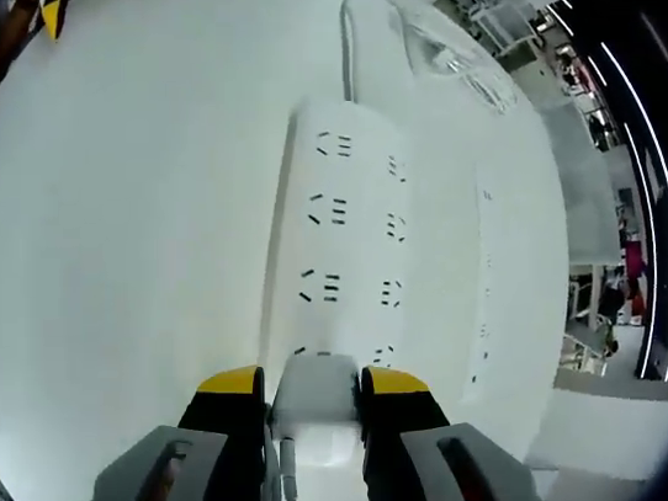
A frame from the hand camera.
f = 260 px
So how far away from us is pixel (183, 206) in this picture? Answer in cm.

around 14.0 cm

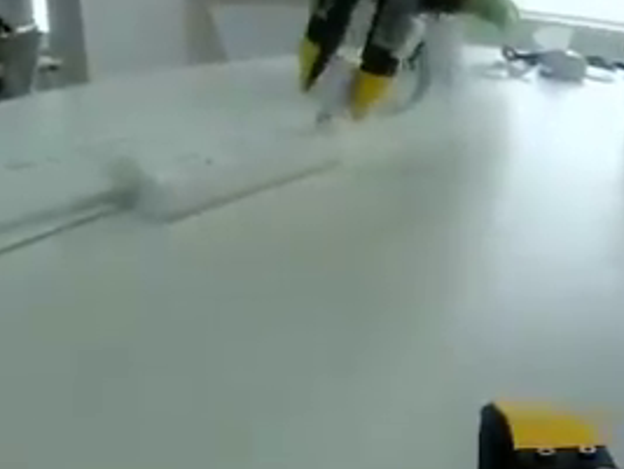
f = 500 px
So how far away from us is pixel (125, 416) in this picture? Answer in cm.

around 16.1 cm

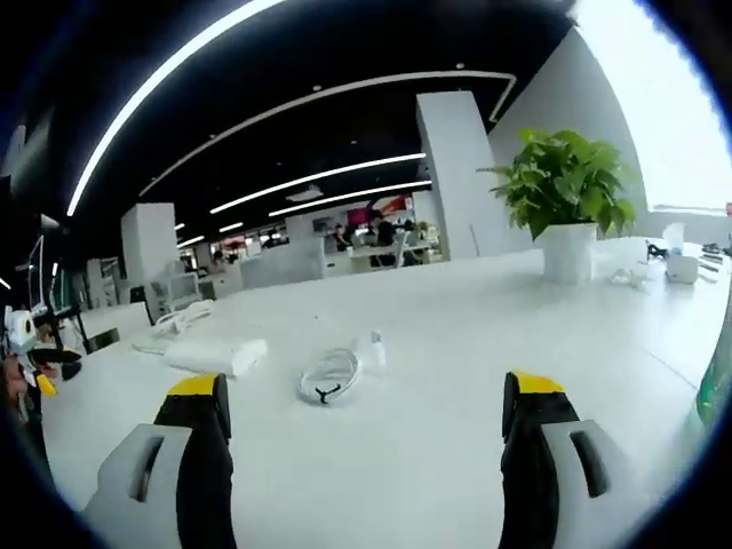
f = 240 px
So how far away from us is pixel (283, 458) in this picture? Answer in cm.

around 14.6 cm

